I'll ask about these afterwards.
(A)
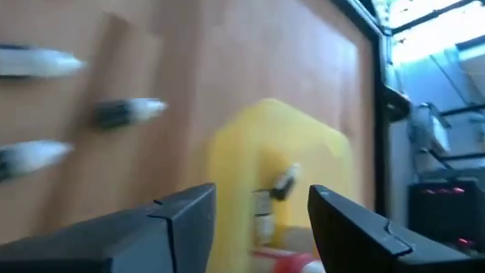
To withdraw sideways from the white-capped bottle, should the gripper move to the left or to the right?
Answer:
right
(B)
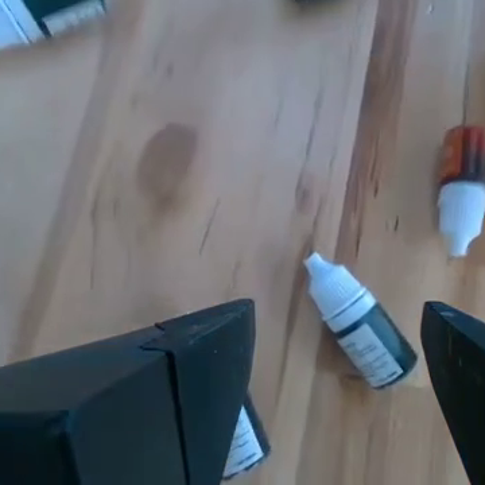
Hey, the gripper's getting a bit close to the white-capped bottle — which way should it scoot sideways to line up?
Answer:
right
